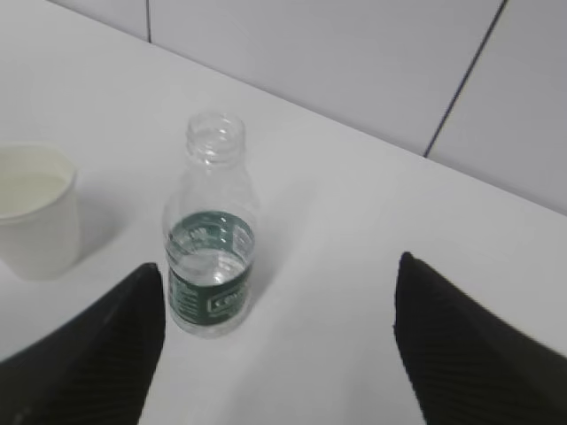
* **the paper cup at (34, 212) distance from viewpoint (centimeters):** 28.2
* **real distance the bottle at (211, 242) to the spot at pixel (213, 70) (centimeters):** 39.0
* **the spot at pixel (130, 362) → the spot at pixel (360, 319) length (centimeters):** 27.9
* **the bottle at (211, 242) z-depth (centimeters):** 25.7
